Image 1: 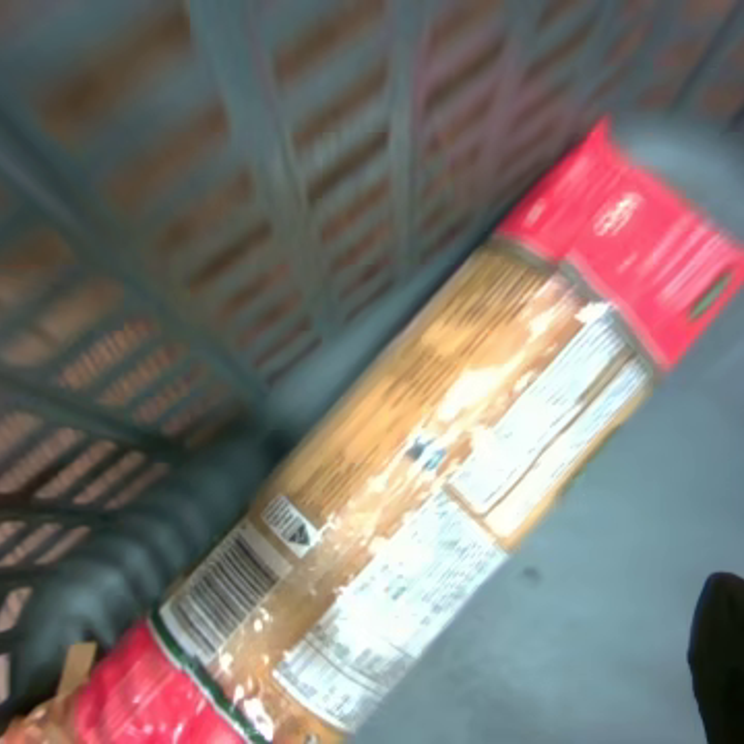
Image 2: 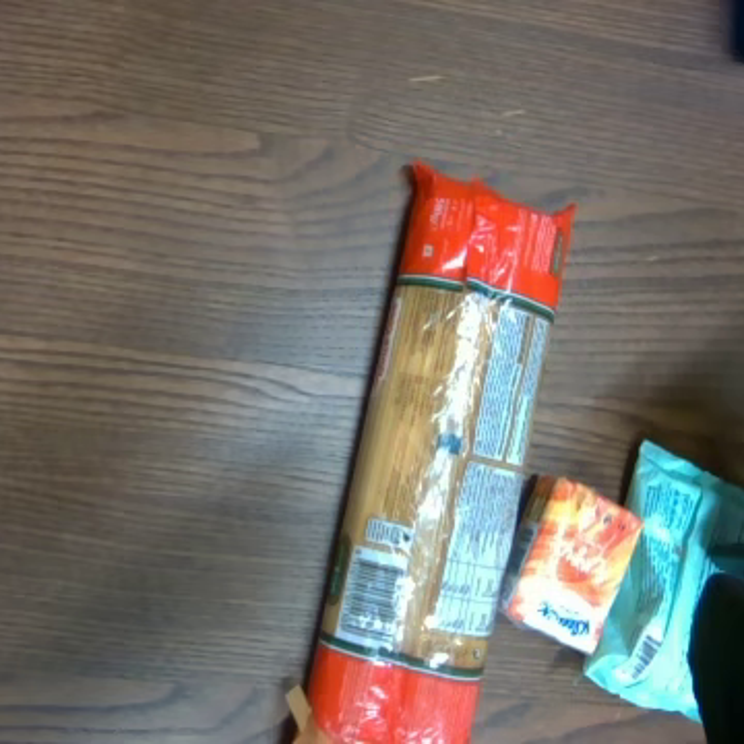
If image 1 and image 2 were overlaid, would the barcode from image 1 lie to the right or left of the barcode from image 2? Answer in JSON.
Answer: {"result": "left"}
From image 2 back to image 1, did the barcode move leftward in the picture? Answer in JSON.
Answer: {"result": "yes"}
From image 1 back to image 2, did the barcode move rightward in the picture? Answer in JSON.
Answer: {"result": "yes"}
